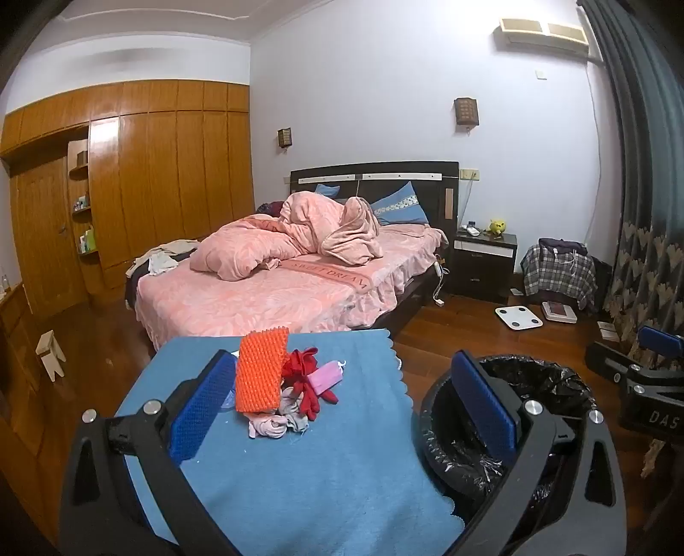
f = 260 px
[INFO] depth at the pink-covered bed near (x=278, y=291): 1.01 metres
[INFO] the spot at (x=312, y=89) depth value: 2.43 metres
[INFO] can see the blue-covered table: yes
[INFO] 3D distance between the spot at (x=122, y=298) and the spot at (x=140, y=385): 2.67 metres
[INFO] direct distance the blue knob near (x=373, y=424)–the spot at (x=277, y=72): no blue knob visible
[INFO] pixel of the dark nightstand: (x=485, y=261)
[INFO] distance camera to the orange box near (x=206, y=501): no orange box in view
